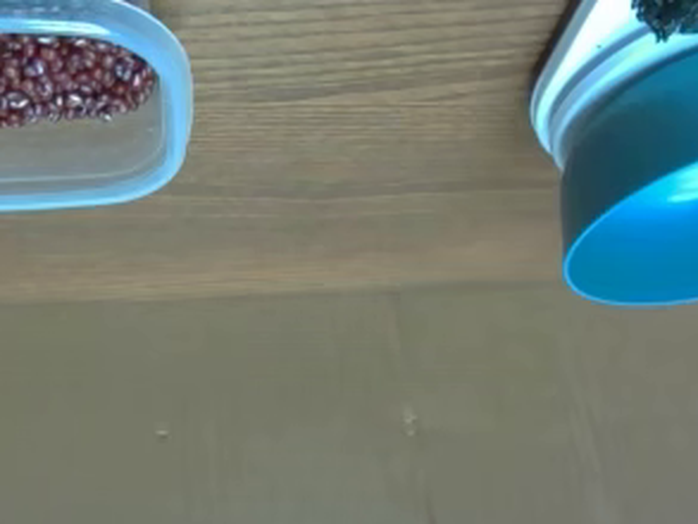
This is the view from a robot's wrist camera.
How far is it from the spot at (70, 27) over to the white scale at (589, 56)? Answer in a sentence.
The vector from the spot at (70, 27) to the white scale at (589, 56) has a length of 24.4 centimetres.
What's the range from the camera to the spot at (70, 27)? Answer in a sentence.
Relative to the camera, the spot at (70, 27) sits at a depth of 24.4 centimetres.
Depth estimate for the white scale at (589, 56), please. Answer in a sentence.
The white scale at (589, 56) sits 37.9 centimetres from the camera.
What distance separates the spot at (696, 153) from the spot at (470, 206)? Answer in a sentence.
The actual distance between the spot at (696, 153) and the spot at (470, 206) is close to 22.8 centimetres.
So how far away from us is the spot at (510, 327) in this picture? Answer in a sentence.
The range from the camera to the spot at (510, 327) is 66.7 centimetres.
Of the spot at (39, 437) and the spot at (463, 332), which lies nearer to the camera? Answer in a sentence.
Out of the spot at (39, 437) and the spot at (463, 332), closest to the camera is the spot at (39, 437).
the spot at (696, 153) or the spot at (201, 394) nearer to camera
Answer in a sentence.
Between the spot at (696, 153) and the spot at (201, 394), the lens is nearest to the spot at (696, 153).
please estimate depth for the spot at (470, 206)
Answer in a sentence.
From the viewpoint of this photo, the spot at (470, 206) is 54.4 centimetres away.
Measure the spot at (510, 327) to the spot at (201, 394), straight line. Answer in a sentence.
A straight line from the spot at (510, 327) to the spot at (201, 394) would be 26.4 centimetres long.
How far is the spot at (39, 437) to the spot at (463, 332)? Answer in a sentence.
The segment joining the spot at (39, 437) and the spot at (463, 332) has a length of 34.6 centimetres.
